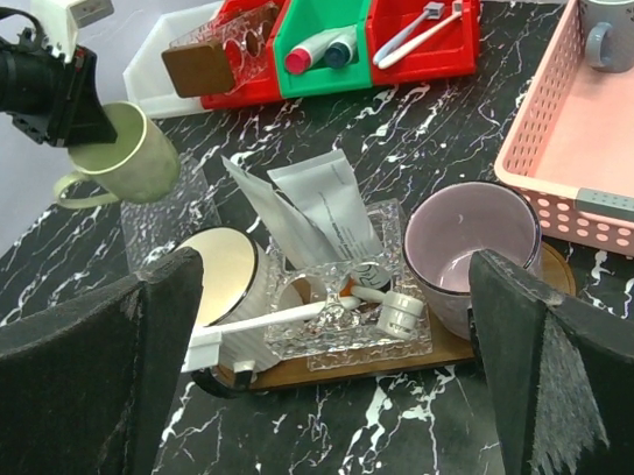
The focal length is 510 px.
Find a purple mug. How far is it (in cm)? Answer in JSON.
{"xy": [471, 236], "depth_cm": 38.5}
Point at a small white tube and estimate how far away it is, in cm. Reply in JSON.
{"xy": [399, 314], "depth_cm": 24.7}
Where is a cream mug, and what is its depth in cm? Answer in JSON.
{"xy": [226, 266], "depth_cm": 36.8}
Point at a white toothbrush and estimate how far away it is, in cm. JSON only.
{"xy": [267, 320], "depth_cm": 32.9}
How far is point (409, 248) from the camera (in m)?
0.339
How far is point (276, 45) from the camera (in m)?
0.621
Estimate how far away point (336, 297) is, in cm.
33.9
